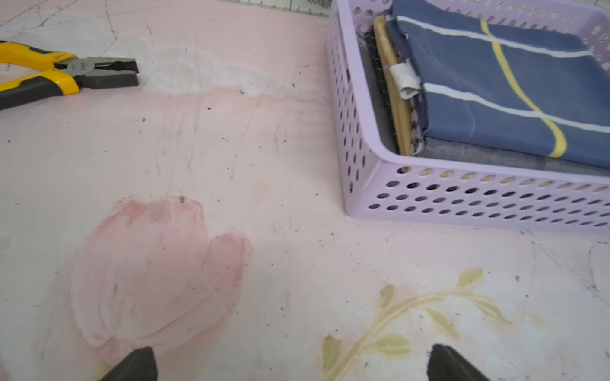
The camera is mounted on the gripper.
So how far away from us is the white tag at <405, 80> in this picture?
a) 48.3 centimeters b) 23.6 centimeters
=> b
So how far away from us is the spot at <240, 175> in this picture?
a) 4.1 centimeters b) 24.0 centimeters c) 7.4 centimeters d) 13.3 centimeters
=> b
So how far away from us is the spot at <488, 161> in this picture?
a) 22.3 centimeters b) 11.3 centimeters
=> a
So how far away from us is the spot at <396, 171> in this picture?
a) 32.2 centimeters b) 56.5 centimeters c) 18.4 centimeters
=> c
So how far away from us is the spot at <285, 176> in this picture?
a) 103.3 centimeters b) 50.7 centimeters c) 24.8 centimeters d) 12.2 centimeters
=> c
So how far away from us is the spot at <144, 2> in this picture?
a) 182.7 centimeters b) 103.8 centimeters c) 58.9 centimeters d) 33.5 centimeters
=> d
